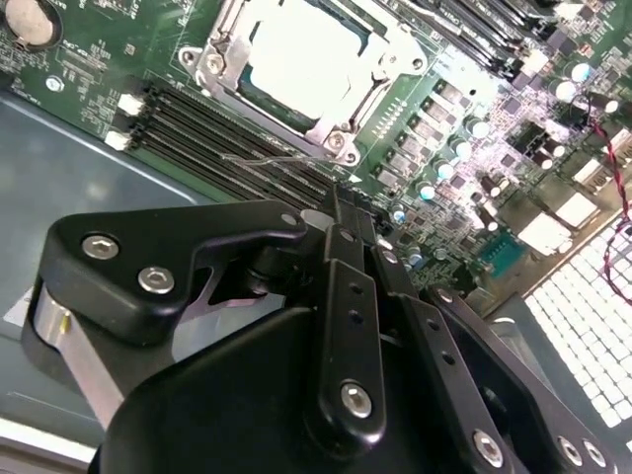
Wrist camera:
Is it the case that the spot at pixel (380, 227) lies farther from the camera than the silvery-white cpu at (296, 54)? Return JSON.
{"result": true}
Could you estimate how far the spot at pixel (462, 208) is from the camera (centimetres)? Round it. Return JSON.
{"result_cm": 23}
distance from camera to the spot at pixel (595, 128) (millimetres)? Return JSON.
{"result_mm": 179}
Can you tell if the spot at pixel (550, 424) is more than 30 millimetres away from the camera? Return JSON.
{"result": true}
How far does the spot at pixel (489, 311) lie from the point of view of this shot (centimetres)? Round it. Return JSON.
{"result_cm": 23}
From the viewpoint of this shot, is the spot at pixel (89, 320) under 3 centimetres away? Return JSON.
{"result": false}
